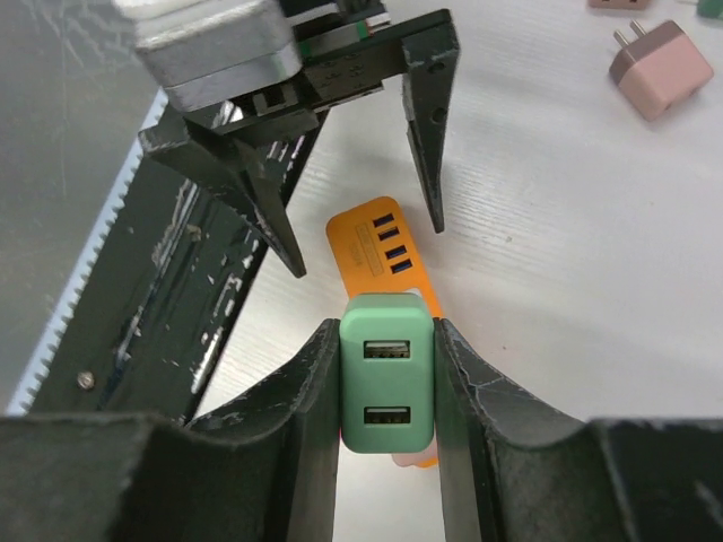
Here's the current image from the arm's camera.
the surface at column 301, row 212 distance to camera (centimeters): 34.5
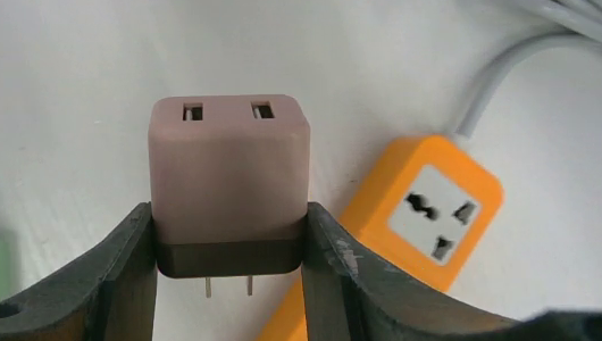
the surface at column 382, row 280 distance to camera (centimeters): 9.1
